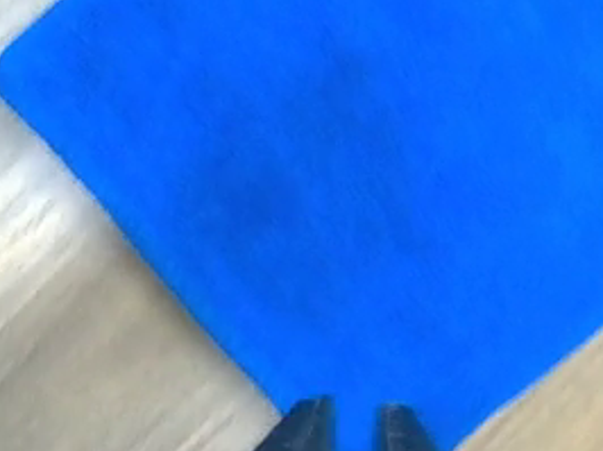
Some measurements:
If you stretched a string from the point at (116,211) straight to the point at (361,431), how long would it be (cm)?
About 8.7cm.
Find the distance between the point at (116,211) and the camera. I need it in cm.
22.4cm or so.
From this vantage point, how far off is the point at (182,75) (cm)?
I'd estimate 22.2cm.
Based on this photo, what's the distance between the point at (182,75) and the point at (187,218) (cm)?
Around 3.5cm, point to point.
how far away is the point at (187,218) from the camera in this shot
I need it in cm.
22.7cm or so.
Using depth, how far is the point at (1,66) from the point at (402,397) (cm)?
The distance is about 13.0cm.
